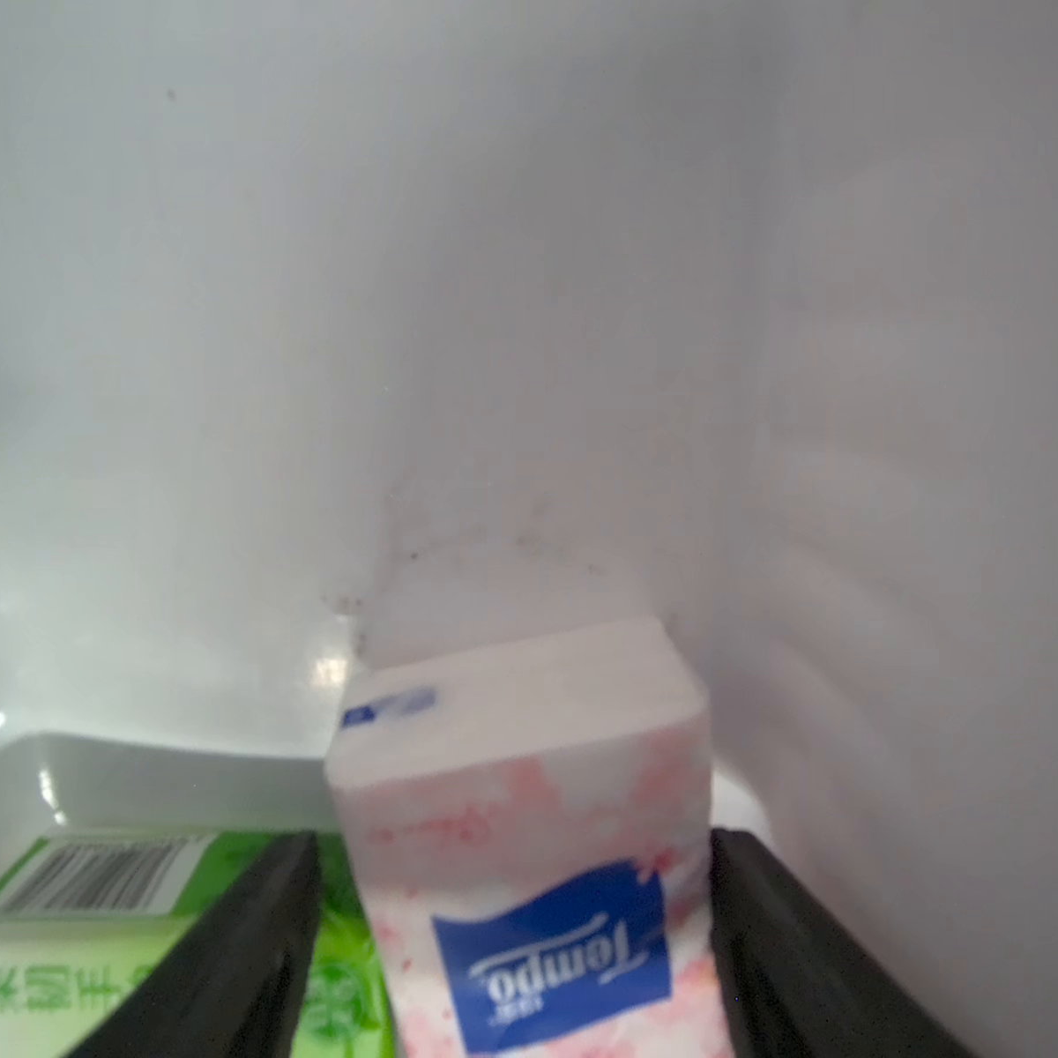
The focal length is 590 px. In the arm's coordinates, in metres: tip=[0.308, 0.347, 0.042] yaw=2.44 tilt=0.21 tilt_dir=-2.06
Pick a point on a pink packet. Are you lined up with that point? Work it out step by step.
Pink packet: pixel (547, 951)
Going straight down, the gripper lands at: (505, 875)
Error right in the image ≈ 0.006 m
Error up in the image ≈ -0.003 m
Image right, in the arm's axes = (cos(yaw), sin(yaw)) = (cos(2.44), sin(2.44)) = (-0.764, 0.645)
Image up, in the arm's axes = (-sin(yaw), cos(yaw)) = (-0.645, -0.764)
Move = error right × image right + error up × image up = 0.006 × (-0.764, 0.645) + (-0.003) × (-0.645, -0.764) = (-0.003, 0.006) m
Target = tip + move = (0.308, 0.347) + (-0.003, 0.006) = (0.305, 0.353) m
Length of the move = √((-0.003)² + 0.006²) = 0.007 m
Lined up (within 0.02 m)? 0.007 < 0.02, so yes
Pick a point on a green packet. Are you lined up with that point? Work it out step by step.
Green packet: pixel (72, 917)
Going straight down, the gripper lands at: (505, 875)
Error right in the image ≈ -0.067 m
Error up in the image ≈ -0.004 m
Image right, in the arm's axes = (cos(yaw), sin(yaw)) = (cos(2.44), sin(2.44)) = (-0.764, 0.645)
Image up, in the arm's axes = (-sin(yaw), cos(yaw)) = (-0.645, -0.764)
Move = error right × image right + error up × image up = -0.067 × (-0.764, 0.645) + (-0.004) × (-0.645, -0.764) = (0.054, -0.040) m
Target = tip + move = (0.308, 0.347) + (0.054, -0.040) = (0.362, 0.307) m
Length of the move = √(0.054² + (-0.040)²) = 0.067 m
Lined up (within 0.02 m)? 0.067 ≥ 0.02, so no
